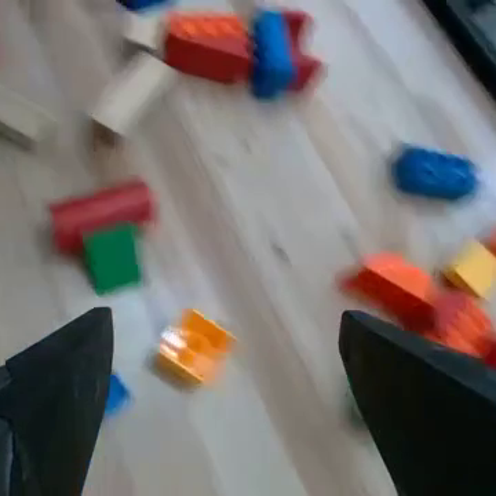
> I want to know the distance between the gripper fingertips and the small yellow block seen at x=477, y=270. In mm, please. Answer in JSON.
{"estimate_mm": 288}
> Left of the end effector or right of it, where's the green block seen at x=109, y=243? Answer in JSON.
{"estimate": "left"}
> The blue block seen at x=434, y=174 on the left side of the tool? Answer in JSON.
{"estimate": false}
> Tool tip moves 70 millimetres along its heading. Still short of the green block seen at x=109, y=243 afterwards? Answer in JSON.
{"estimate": true}
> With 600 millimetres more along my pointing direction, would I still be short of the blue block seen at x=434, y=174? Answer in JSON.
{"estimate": false}
